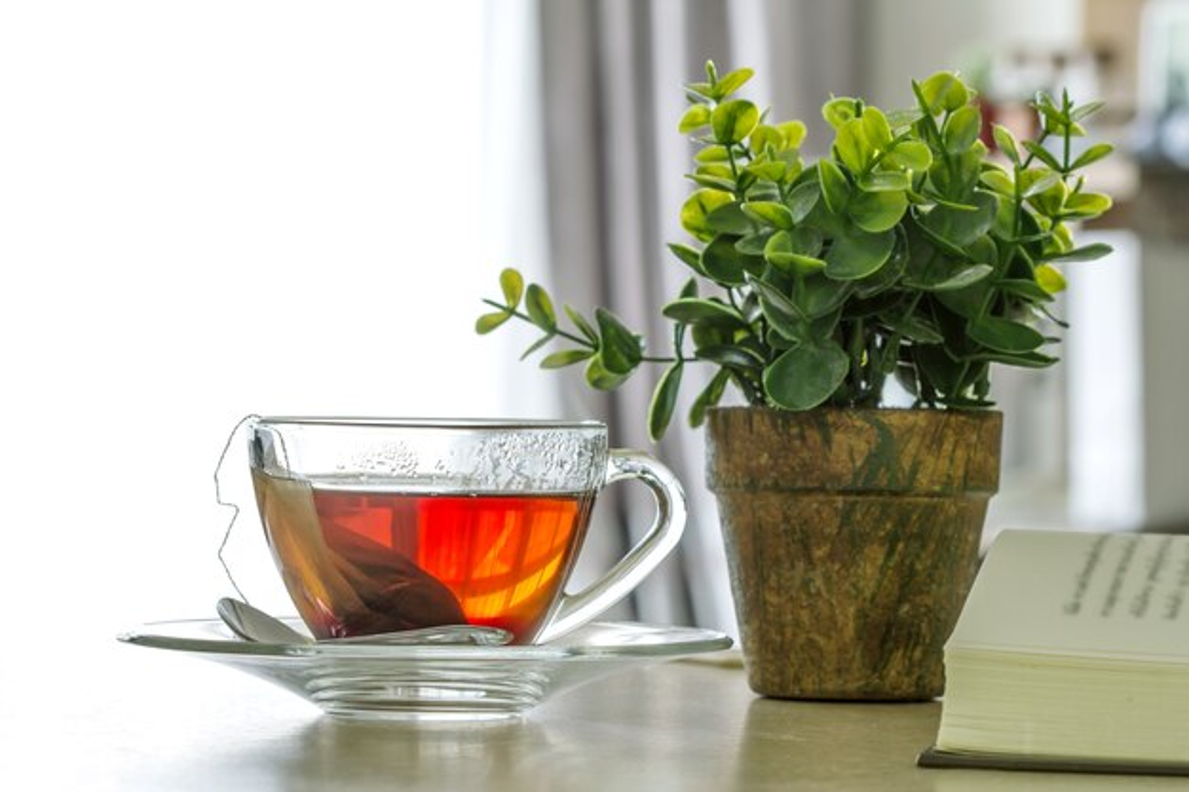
**Tell me how far it is between the glass tea cup near (447, 521) and the small green leafy sprig near (853, 257).**
About 0.125 m.

**What distance separates the glass tea cup from the camera?**
About 0.695 m.

**Based on this photo, what's the distance between point (479, 595) and the metal spoon near (287, 635)?**
About 0.052 m.

**Can you tell how far the metal spoon is from the camera?**
About 0.723 m.

**Tell me the distance between the glass saucer near (434, 665) and the weathered ceramic pot near (851, 540).**
About 0.138 m.

**Could you estimate how far the tea bag string is from the camera?**
About 0.740 m.

**What distance separates the weathered ceramic pot from the camera?**
About 0.762 m.

